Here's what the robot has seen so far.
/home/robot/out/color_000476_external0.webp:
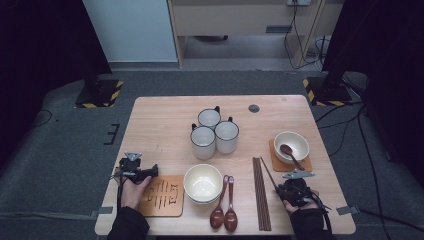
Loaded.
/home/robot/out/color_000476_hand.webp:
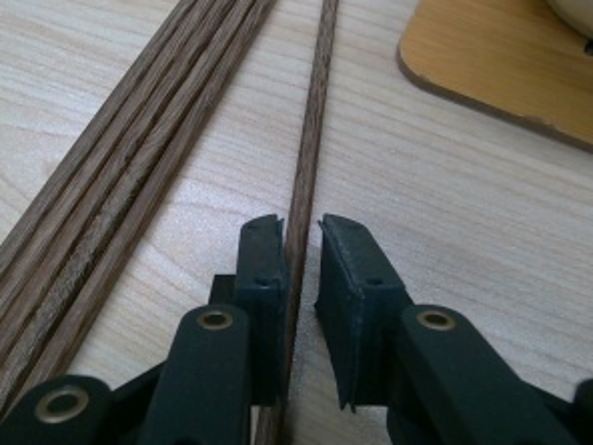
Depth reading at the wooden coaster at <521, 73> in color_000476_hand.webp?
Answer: 5.3 inches.
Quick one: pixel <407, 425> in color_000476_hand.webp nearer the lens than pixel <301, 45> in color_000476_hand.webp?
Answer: Yes.
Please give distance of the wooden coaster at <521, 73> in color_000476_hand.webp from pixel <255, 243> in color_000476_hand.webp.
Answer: 4.0 inches.
